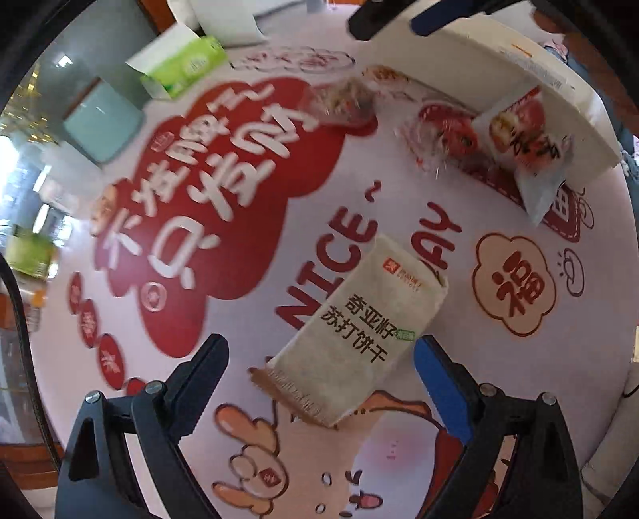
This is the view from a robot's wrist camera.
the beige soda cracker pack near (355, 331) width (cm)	5.6
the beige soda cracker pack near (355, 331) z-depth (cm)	13.7
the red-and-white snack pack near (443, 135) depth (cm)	15.4
